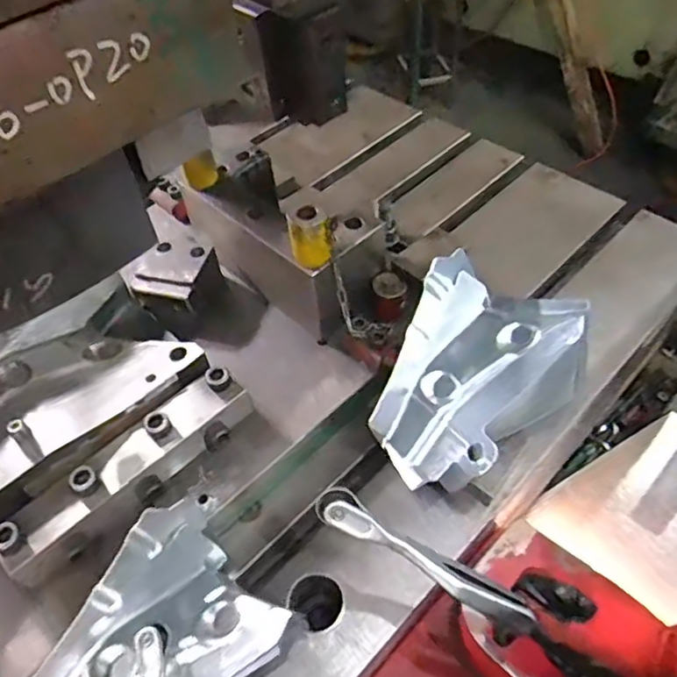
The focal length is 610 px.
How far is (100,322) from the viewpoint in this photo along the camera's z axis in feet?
2.213

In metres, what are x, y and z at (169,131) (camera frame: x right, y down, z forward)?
(-0.128, -0.157, 0.461)

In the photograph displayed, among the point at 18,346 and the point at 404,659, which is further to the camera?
the point at 18,346

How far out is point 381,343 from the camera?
2.076 feet

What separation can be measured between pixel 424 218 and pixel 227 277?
0.301 m

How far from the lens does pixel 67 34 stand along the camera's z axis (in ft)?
1.018

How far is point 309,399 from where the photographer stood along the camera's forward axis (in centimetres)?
64.6

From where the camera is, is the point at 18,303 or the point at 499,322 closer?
the point at 18,303

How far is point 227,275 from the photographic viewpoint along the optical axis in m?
0.754

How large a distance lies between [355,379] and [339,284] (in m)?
0.106

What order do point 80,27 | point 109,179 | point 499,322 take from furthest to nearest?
1. point 499,322
2. point 109,179
3. point 80,27

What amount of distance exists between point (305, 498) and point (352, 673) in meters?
0.161

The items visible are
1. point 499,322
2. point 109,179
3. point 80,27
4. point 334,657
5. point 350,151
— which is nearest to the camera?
point 80,27

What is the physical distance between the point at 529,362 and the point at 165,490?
1.175ft

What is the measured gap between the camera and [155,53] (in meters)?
0.349

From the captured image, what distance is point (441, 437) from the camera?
56.1 cm

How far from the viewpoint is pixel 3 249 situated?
0.396m

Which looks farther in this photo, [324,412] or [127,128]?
[324,412]

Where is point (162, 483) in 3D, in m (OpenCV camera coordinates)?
(-0.164, 0.135, 0.566)

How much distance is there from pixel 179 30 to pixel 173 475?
0.384 m

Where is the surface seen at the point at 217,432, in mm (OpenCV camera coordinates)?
(-117, 92, 591)

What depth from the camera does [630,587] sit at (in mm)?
791

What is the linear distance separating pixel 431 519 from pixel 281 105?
42.1 cm
